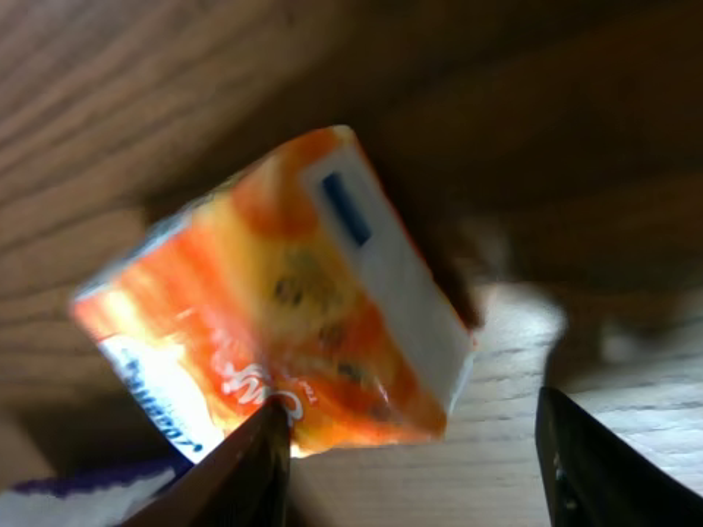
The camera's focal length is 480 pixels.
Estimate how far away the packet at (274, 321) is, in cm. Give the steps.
Real size: about 4.9 cm
Edges: (198, 201), (354, 446)
Apparent size = sqrt((354 - 198)^2 + (446 - 201)^2) = 290 px
Depth = focal length * real size / apparent size = 480 * 4.9 / 290 = 8.1 cm
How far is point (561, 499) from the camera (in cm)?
8.3
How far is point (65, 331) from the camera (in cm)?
15.6
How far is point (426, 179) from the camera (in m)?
0.089
